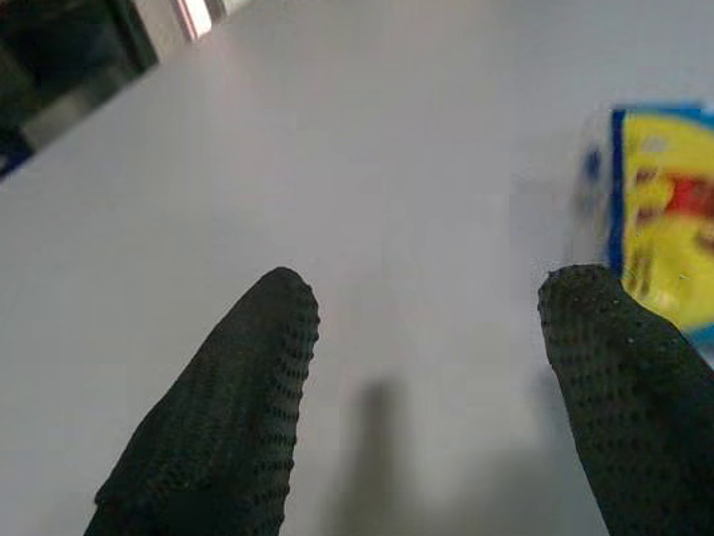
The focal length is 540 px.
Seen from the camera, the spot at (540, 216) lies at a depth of 224 millimetres.
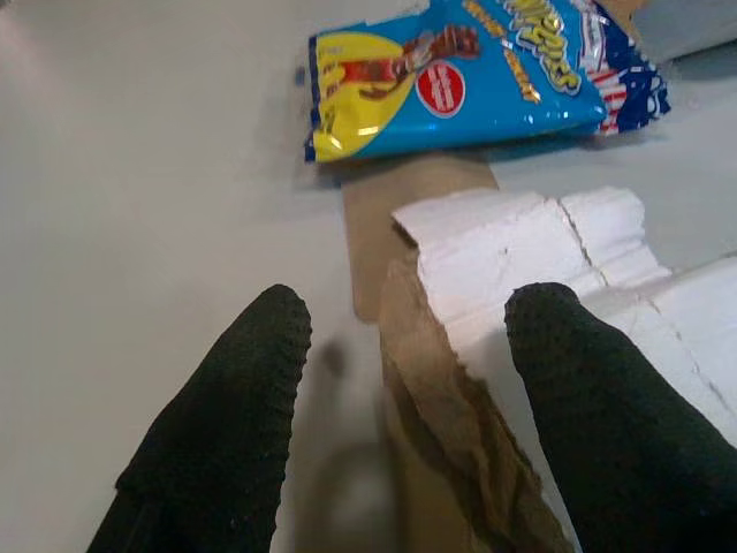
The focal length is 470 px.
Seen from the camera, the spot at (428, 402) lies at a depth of 128 millimetres.
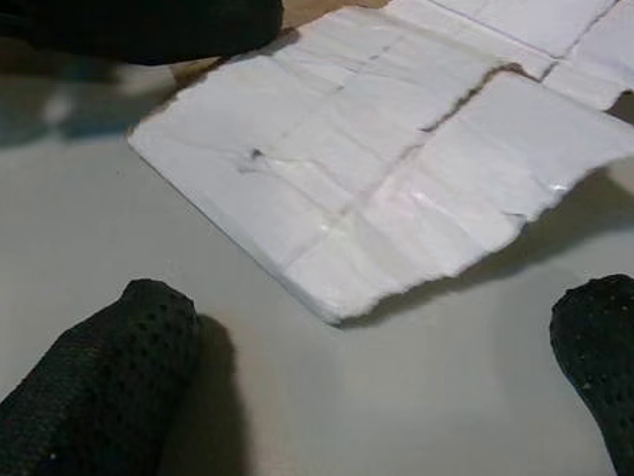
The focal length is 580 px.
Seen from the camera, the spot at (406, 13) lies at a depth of 152 millimetres.
